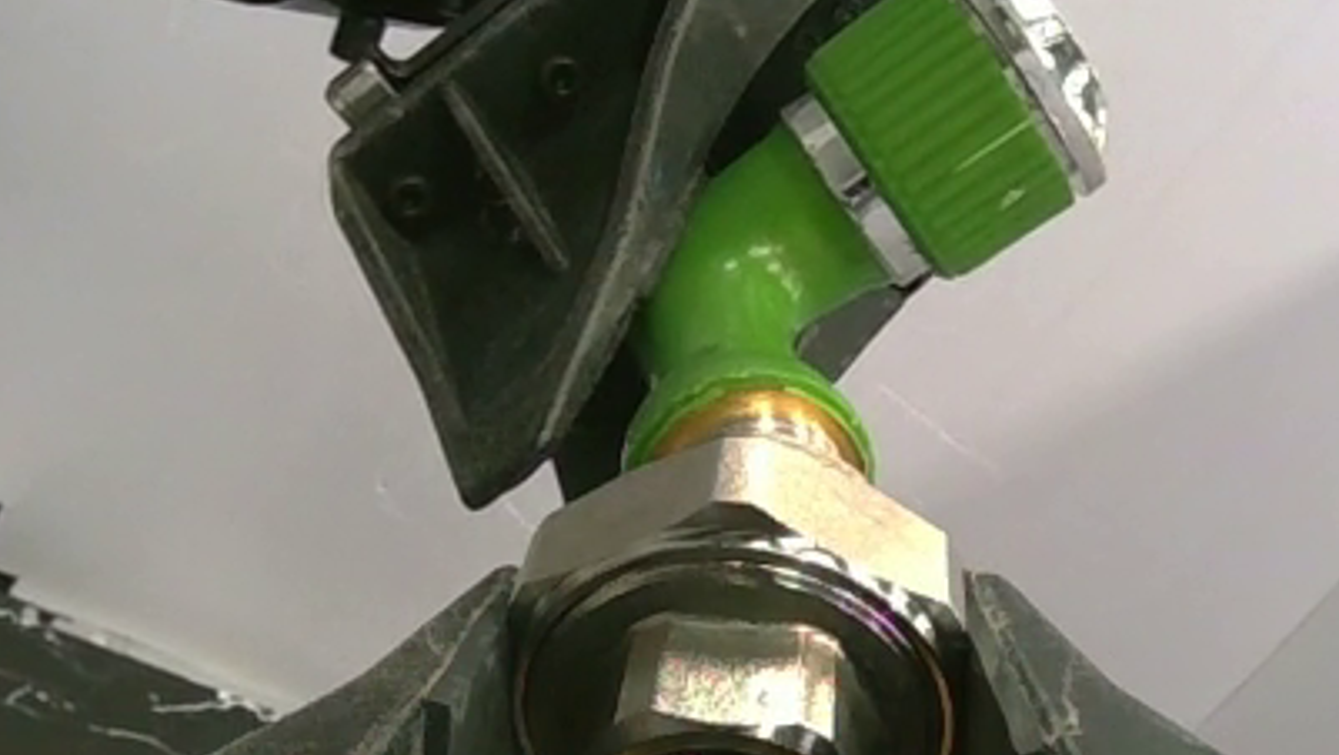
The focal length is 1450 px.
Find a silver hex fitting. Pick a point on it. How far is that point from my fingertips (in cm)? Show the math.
Where the fingertips would meet: pixel (740, 604), depth ≈ 14.9 cm
Silver hex fitting: pixel (739, 616), depth ≈ 12.0 cm
Forward = object depth - fingertip depth = 12.0 - 14.9 = -2.9 cm
Right of the fingertips ≈ 0.1 cm
Down from the fingertips ≈ -0.2 cm
Distance = √(forward² + right² + down²) = √((-2.9)² + 0.1² + (-0.2)²) = 2.9 cm
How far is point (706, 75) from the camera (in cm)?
20.3
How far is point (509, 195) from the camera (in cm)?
20.3
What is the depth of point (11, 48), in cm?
66.7
